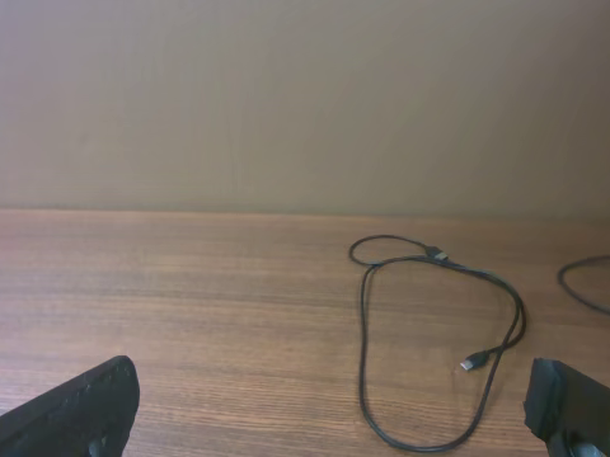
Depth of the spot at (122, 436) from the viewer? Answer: 9.2 centimetres.
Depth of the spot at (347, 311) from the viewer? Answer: 41.5 centimetres.
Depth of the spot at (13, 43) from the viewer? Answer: 61.3 centimetres.
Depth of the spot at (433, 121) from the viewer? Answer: 56.0 centimetres.
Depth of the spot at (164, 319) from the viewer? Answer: 42.5 centimetres.
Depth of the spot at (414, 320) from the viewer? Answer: 39.5 centimetres.
